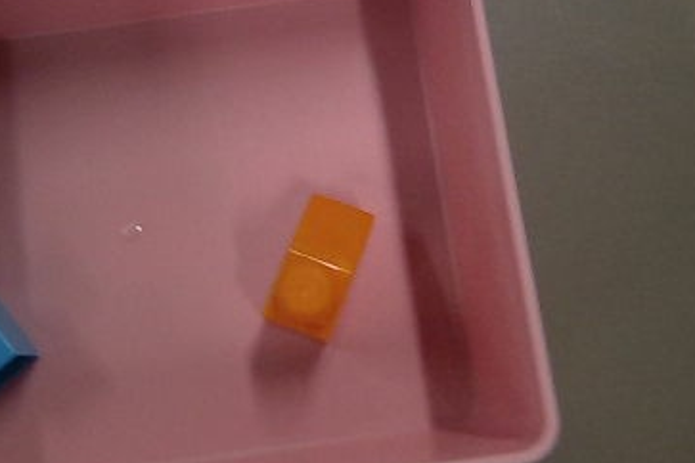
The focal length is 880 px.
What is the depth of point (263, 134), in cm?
43.6
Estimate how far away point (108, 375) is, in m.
0.413
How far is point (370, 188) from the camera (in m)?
0.429
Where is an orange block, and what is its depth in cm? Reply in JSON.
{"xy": [314, 280], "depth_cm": 36.4}
